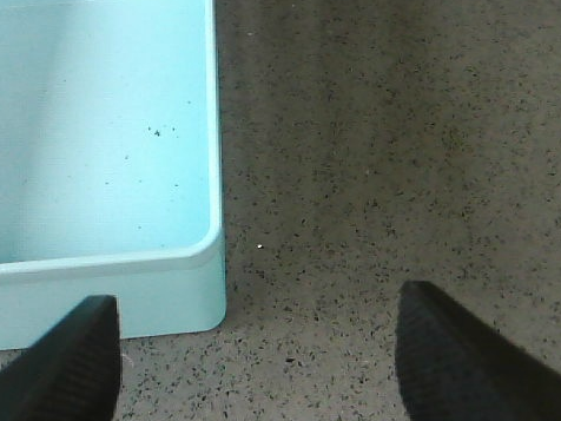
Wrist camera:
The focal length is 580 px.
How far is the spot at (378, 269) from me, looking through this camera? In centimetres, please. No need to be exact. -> About 34 centimetres
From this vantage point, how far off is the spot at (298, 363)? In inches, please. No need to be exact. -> About 12 inches
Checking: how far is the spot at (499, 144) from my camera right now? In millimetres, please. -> About 380 millimetres
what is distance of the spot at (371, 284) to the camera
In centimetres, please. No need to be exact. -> About 33 centimetres
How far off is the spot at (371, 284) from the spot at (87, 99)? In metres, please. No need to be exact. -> About 0.24 metres
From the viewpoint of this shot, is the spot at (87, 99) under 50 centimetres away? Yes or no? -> Yes
